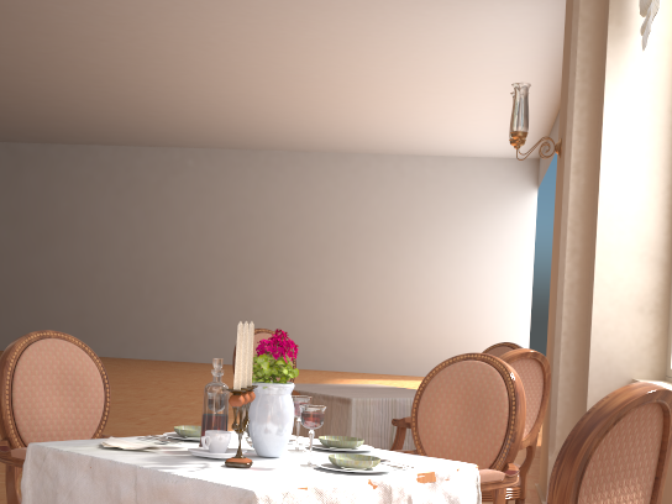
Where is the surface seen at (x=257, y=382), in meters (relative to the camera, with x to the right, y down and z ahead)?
(-0.18, 0.30, 2.54)

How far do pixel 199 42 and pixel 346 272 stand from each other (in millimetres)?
8267

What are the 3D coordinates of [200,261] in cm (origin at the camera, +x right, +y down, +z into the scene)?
(-252, 18, 2041)

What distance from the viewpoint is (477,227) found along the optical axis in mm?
19818

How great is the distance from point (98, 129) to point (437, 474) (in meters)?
17.1

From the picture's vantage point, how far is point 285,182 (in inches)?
800

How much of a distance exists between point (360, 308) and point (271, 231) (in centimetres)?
218

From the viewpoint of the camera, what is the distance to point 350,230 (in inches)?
791

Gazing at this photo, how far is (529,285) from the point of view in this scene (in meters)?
19.6

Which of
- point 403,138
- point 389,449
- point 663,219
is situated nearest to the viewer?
point 389,449

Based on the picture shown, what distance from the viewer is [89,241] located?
68.0ft

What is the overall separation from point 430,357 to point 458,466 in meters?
17.3

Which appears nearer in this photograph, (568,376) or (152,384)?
(568,376)

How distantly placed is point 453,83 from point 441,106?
5.05ft

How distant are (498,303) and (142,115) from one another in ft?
23.3

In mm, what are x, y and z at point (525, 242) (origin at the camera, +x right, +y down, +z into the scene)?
(3380, -156, 19696)

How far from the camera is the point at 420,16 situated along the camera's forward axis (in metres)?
11.0

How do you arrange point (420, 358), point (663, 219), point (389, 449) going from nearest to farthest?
point (389, 449)
point (663, 219)
point (420, 358)

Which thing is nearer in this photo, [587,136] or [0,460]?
[0,460]

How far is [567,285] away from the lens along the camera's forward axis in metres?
5.40

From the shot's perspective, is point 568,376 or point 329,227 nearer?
point 568,376

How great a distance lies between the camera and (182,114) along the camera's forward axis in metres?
17.0

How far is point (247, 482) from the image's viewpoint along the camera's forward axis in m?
2.17
